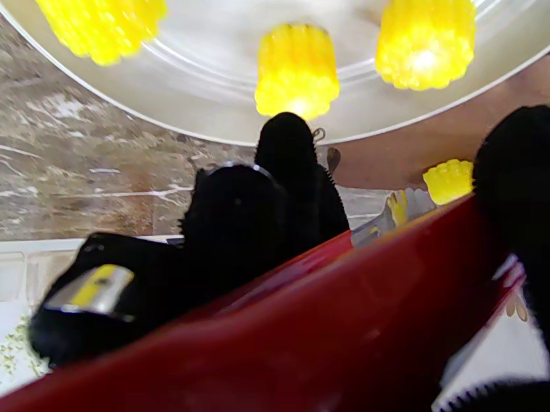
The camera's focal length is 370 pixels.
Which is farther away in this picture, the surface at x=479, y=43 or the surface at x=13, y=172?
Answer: surface at x=13, y=172
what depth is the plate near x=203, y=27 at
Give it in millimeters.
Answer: 188
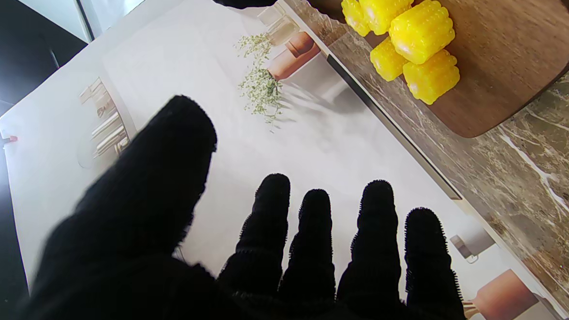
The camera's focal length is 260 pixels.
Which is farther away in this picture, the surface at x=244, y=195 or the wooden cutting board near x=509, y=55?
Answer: surface at x=244, y=195
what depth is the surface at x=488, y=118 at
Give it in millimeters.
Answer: 253
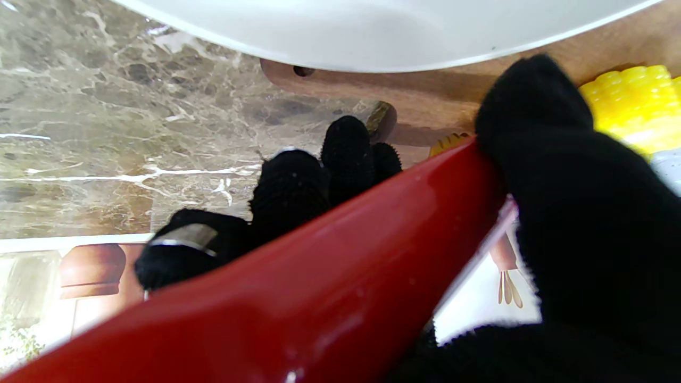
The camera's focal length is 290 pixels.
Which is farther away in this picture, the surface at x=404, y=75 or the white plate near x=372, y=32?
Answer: surface at x=404, y=75
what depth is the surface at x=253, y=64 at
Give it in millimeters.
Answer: 138
